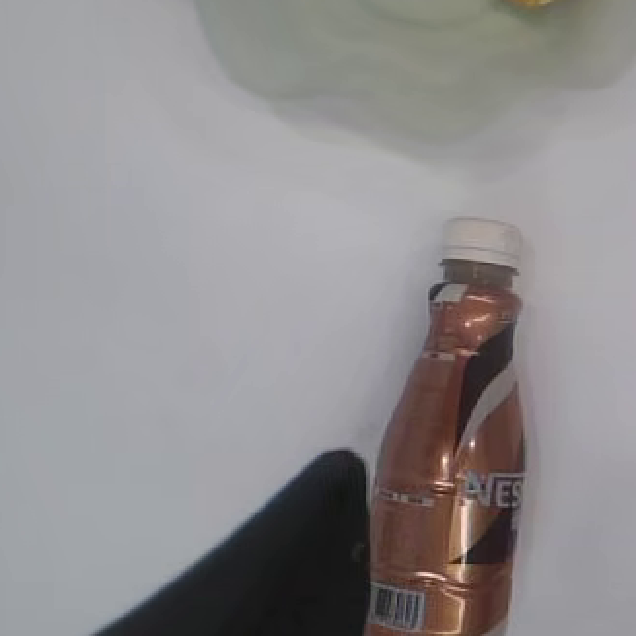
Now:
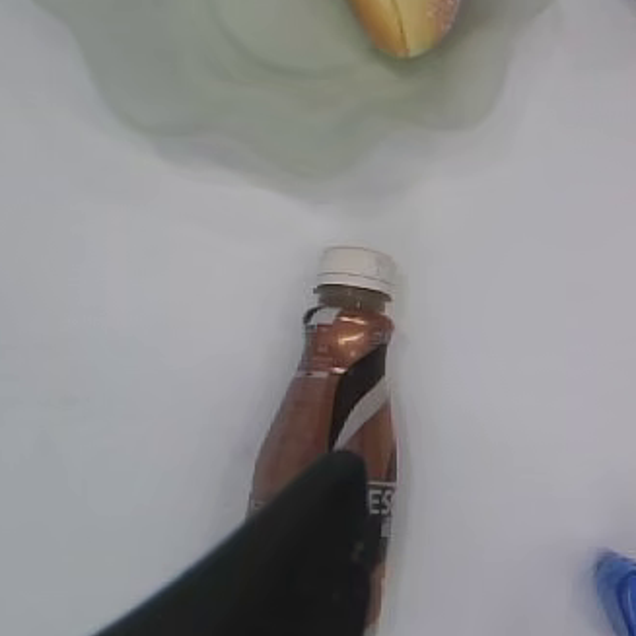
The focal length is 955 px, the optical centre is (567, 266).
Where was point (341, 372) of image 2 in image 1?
[468, 355]
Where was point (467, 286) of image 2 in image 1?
[599, 258]
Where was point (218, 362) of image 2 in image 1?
[340, 336]
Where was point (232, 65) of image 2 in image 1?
[351, 16]
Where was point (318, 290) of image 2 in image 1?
[443, 264]
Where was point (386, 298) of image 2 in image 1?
[513, 273]
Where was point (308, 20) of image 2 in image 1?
out of view
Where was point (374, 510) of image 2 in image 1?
[503, 503]
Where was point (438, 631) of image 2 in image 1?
[567, 623]
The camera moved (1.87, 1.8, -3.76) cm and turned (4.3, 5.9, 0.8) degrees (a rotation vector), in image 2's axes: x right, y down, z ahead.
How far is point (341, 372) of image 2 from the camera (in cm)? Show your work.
Same point in image 1: (468, 355)
Lens distortion: small
With the camera's turn undone = (468, 355) rotated by (-4.3, -5.9, -0.8) degrees = (367, 432)
Parallax in y = 432 - 372 = 60 px
Pixels from centre = 432 - 266 = 166 px
Depth = (focal length × move down - pixels from centre × move ahead) / parallax = (955 × 1.8 - 166 × (-3.76)) / 60 = (1719 - (-624.16)) / 60 = 2343.16 / 60 = 39.1 cm
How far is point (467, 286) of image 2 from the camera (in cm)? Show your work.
Same point in image 1: (599, 258)
Lens distortion: small
With the camera's turn undone = (599, 258) rotated by (-4.3, -5.9, -0.8) degrees = (501, 330)
Parallax in y = 330 - 286 = 44 px
Pixels from centre = 330 - 266 = 64 px
Depth = (focal length × move down - pixels from centre × move ahead) / parallax = (955 × 1.8 - 64 × (-3.76)) / 44 = (1719 - (-240.64)) / 44 = 1959.64 / 44 = 44.5 cm
